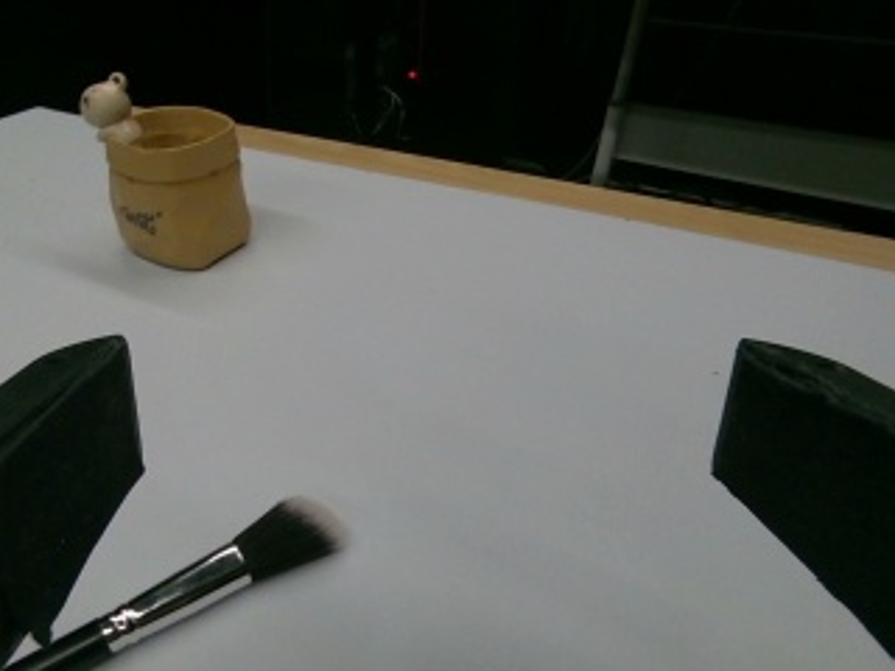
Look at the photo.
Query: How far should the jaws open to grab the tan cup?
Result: 77 millimeters
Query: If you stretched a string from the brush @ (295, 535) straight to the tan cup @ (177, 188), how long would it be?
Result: 211 millimeters
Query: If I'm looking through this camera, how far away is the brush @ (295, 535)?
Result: 210 millimeters
